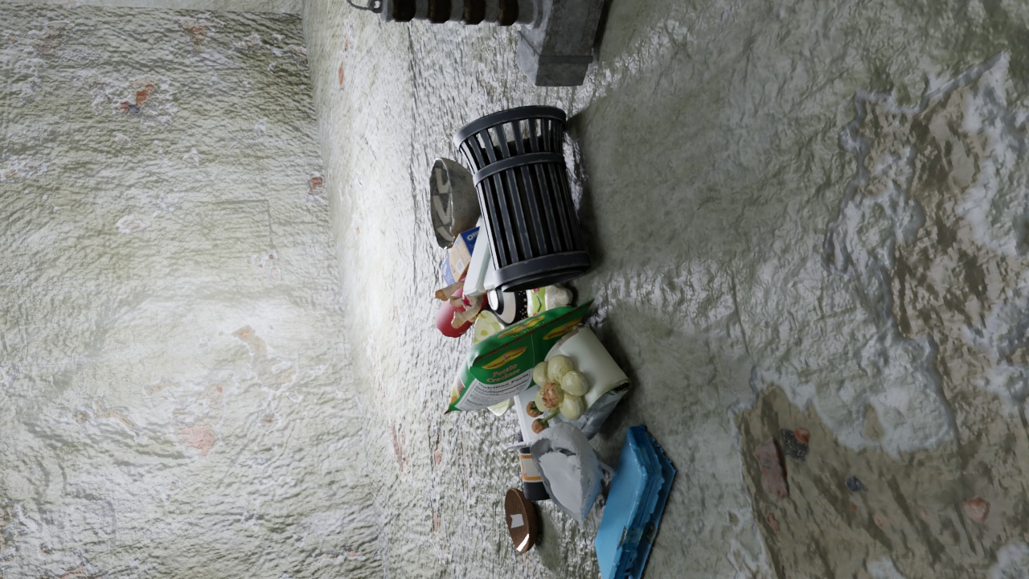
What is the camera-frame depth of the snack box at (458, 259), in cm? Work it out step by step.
Edge pixels: (467, 229), (448, 284)
Actual size across the view ~ 11.3 cm
Apparent size = sqrt((467 - 448)**2 + (284 - 229)**2) = 58 px
Focal length ~ 740 px
Depth = focal length * actual size / apparent size = 740 * 11.3 / 58 = 144.2 cm
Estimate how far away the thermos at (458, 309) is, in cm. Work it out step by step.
Edge pixels: (460, 281), (460, 336)
Actual size across the view ~ 10.8 cm
Apparent size = 336 - 281 = 55 px
Depth = focal length * actual size / apparent size = 740 * 10.8 / 55 = 145.3 cm
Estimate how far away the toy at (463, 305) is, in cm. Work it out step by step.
Edge pixels: (451, 318), (485, 299)
Actual size across the view ~ 7.1 cm
Apparent size = sqrt((485 - 451)**2 + (318 - 299)**2) = 39 px
Depth = focal length * actual size / apparent size = 740 * 7.1 / 39 = 134.7 cm
